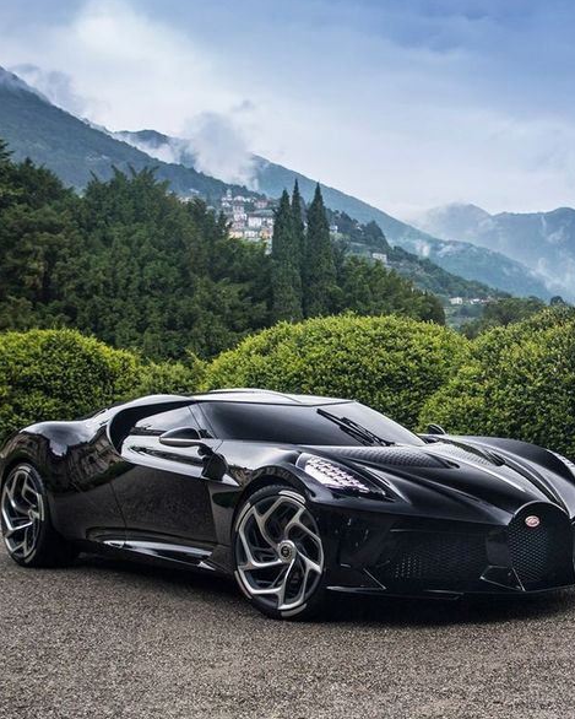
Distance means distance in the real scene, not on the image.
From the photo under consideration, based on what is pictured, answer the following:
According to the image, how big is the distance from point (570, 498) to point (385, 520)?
136cm

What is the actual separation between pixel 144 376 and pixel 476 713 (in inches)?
446

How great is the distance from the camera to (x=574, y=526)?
6.22 meters

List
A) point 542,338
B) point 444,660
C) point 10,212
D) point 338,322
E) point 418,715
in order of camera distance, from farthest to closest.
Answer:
point 10,212 → point 338,322 → point 542,338 → point 444,660 → point 418,715

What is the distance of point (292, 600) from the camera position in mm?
5934

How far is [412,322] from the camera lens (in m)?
13.3

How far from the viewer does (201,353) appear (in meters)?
79.5

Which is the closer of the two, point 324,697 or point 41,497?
point 324,697

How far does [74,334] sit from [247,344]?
8.71 feet

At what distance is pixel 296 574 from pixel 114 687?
1.48 meters

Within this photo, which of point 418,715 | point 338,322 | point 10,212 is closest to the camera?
point 418,715

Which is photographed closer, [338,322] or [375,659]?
[375,659]

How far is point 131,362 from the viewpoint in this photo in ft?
50.8

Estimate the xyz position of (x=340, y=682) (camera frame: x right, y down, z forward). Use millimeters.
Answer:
(222, 1361, 4693)

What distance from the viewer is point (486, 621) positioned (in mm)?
5861

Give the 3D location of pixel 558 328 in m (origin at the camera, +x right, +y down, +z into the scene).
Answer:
(2.66, -0.31, 10.84)

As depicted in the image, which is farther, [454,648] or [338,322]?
[338,322]

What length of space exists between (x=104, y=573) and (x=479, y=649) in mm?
3212

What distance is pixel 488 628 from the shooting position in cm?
567

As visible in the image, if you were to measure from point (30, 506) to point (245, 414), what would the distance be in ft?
6.63

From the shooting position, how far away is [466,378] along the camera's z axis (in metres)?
10.9

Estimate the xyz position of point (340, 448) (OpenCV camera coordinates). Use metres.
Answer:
(0.30, 0.51, 6.35)

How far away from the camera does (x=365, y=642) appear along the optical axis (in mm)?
5445
